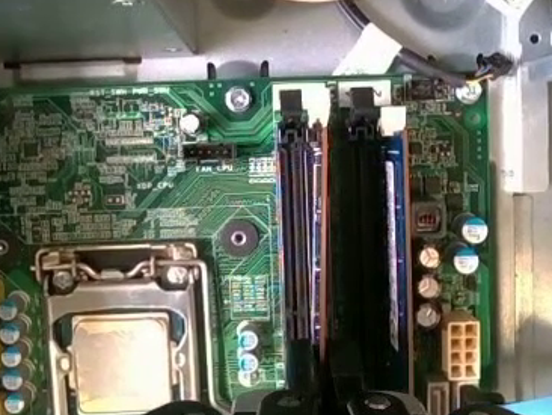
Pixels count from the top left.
<question>what is distance of the green motherboard near [91, 171] to the camera
Report lengths in centimeters. Leave out the unit.</question>
<answer>18.5</answer>
<question>quick q: the point at [397, 49] under 34 centimeters from the cam? Write 1 for yes and 0 for no.</question>
<answer>1</answer>
<question>the depth at the square silver processor socket near [118, 358] (centimeters)? Leave out the unit.</question>
<answer>18.8</answer>
